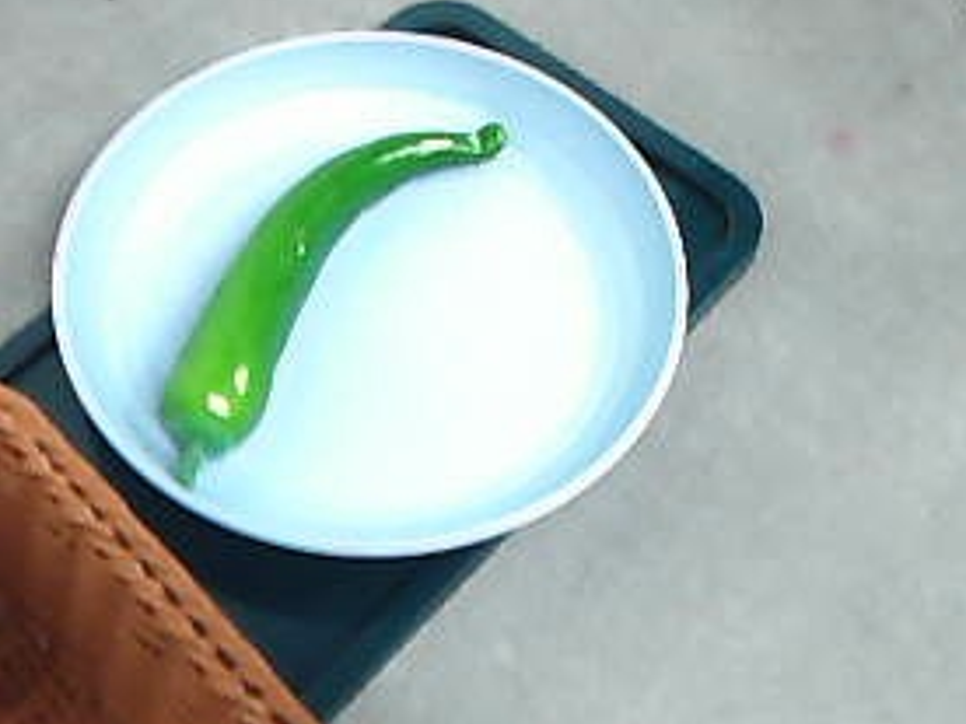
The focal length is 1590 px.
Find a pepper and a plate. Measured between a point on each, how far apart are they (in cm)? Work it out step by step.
Pepper: pixel (215, 389), depth ≈ 48.3 cm
Plate: pixel (481, 355), depth ≈ 52.0 cm
Offset in the image plane ≈ 8.1 cm
Depth offset = 52.0 − 48.3 = 3.7 cm
Total distance = √(offset in the image plane² + depth offset²) = √(8.1² + 3.7²) = 8.9 cm
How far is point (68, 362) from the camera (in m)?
0.483
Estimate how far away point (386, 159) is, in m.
0.540
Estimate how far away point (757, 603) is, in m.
0.486
